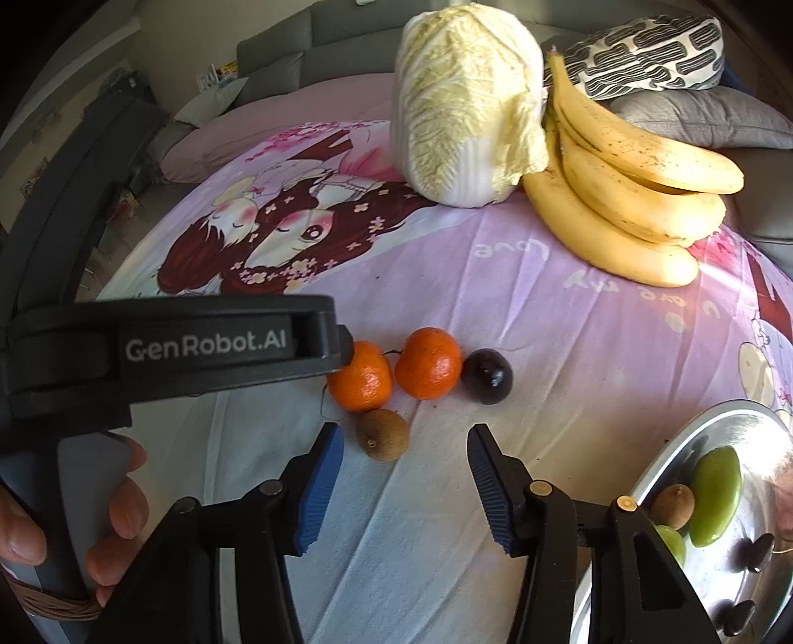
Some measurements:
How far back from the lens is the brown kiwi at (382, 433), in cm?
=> 13.7
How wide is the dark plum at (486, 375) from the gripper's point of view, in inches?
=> 1.0
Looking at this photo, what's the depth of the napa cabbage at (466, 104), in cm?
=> 13.3
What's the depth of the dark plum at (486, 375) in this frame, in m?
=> 0.142
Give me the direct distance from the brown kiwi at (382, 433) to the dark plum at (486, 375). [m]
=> 0.056
